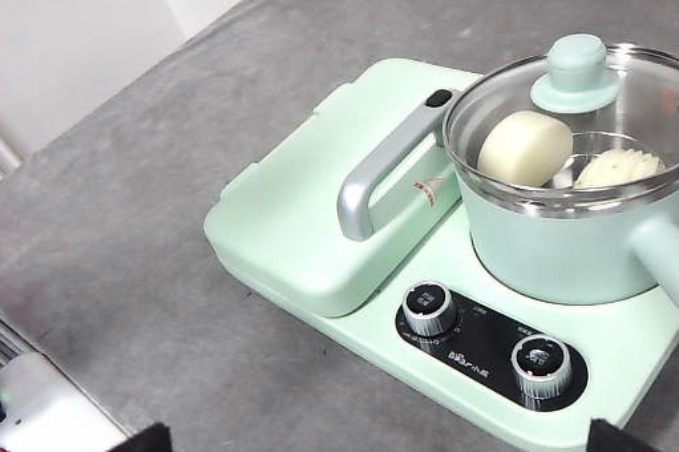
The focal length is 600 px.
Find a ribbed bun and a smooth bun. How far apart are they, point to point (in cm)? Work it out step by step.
Ribbed bun: pixel (617, 170), depth ~ 35.9 cm
Smooth bun: pixel (524, 145), depth ~ 39.4 cm
Difference across the image ~ 5.3 cm
Depth difference = 39.4 - 35.9 = 3.5 cm
Total distance = sqrt(difference across the image**2 + depth difference**2) = sqrt(5.3**2 + 3.5**2) = 6.4 cm
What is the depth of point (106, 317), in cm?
57.1
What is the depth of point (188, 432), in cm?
46.5
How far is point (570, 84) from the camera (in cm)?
33.5
